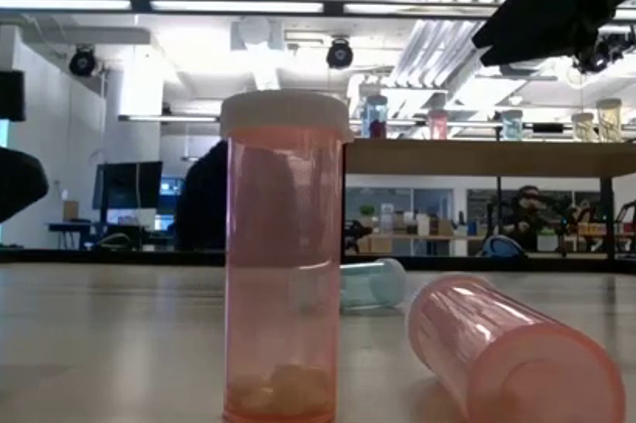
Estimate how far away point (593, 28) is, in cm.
46.1
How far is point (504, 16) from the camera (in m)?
0.41
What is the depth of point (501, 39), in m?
0.42
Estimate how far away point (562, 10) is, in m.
0.38
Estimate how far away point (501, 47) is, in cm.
46.4
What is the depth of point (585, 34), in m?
0.48
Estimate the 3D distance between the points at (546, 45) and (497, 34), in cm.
6.5
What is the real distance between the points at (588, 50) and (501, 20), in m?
0.12
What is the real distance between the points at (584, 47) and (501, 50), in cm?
7.6
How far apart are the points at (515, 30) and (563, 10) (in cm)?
3.8
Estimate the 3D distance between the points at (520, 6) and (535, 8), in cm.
1.2
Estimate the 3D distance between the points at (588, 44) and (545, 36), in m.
0.04
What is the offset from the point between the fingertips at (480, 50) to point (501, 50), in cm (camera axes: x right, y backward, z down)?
2.4, -1.2, -0.3
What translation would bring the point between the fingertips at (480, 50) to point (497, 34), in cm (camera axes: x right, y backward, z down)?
0.3, 3.4, -0.3
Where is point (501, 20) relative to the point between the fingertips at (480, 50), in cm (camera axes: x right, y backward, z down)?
0.6, 3.7, -1.4
